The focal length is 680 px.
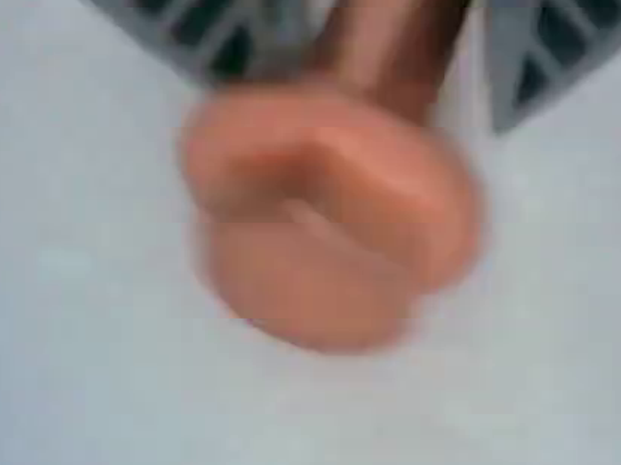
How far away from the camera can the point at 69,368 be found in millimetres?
117

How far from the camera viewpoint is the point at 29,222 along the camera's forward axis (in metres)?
0.106

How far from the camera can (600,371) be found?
123 millimetres

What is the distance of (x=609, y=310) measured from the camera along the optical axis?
0.119 m

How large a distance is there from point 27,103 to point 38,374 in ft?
0.160

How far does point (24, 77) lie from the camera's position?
3.81 inches

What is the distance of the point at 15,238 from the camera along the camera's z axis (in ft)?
0.349

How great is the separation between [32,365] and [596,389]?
9.9 centimetres

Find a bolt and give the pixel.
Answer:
[335,232]

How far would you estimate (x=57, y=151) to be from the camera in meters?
0.101

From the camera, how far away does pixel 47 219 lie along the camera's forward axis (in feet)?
0.346

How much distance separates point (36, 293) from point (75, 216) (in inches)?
0.65

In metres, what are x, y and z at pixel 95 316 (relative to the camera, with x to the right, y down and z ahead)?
(-0.037, 0.014, 0.113)

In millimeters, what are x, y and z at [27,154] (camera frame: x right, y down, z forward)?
(-43, -12, 102)
